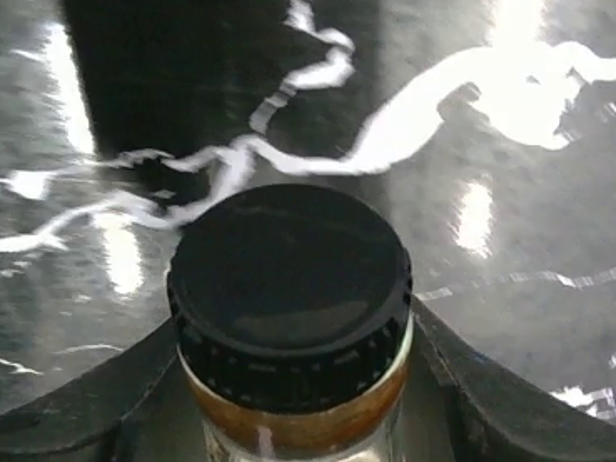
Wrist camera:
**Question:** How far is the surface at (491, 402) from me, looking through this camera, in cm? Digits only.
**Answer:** 8.2

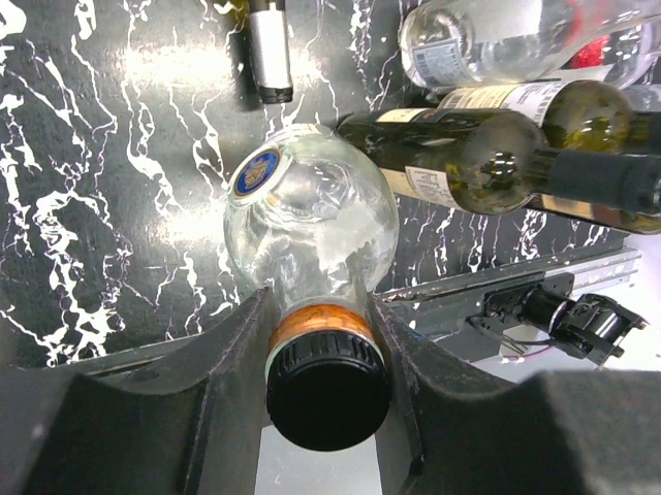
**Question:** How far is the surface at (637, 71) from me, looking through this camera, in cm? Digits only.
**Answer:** 36.0

